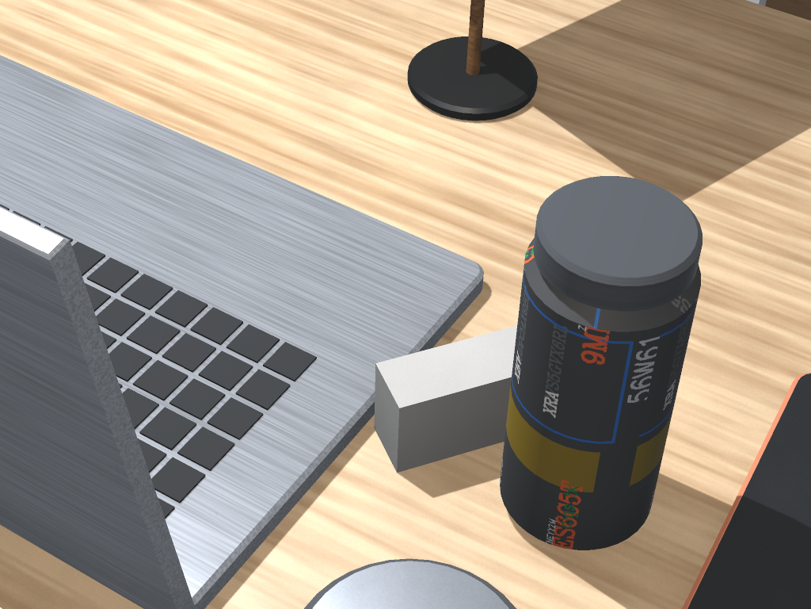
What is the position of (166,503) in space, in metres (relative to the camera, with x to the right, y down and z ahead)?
(-0.091, 0.075, 0.580)

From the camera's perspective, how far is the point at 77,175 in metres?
0.72

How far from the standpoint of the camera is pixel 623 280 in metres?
0.49

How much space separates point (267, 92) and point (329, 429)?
24.5 centimetres

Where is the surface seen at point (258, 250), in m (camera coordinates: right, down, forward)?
(-0.066, -0.024, 0.685)

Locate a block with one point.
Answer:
[444, 399]

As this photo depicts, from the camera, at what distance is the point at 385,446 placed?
61.7 centimetres

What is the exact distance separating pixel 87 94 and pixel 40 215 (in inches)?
3.67

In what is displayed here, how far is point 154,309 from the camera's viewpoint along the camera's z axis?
0.66 meters

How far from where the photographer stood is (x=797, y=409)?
630 mm

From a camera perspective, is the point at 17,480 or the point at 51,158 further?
the point at 51,158

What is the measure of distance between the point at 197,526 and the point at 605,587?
155 mm

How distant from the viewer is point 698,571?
58.0 cm

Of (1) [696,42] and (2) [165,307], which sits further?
(1) [696,42]

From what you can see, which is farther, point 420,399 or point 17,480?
point 420,399

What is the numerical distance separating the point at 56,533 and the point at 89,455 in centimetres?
8.9

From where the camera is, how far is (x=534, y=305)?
0.51m

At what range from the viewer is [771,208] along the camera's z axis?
736 mm
